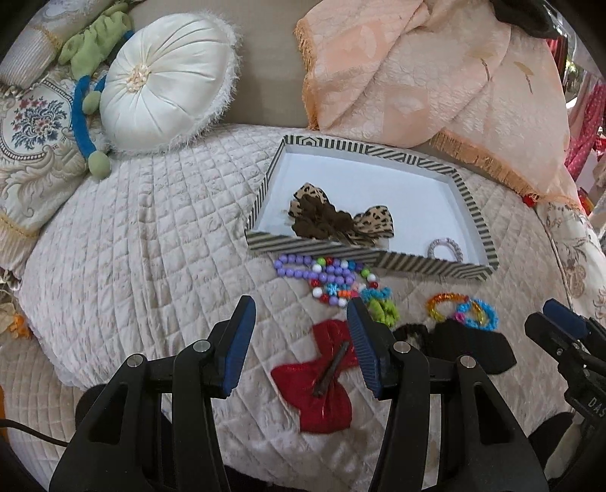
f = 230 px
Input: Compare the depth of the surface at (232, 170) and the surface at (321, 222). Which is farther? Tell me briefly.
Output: That's the surface at (232, 170).
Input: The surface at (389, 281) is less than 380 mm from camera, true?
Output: Yes.
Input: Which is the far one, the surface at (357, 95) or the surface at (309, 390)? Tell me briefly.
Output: The more distant is the surface at (357, 95).
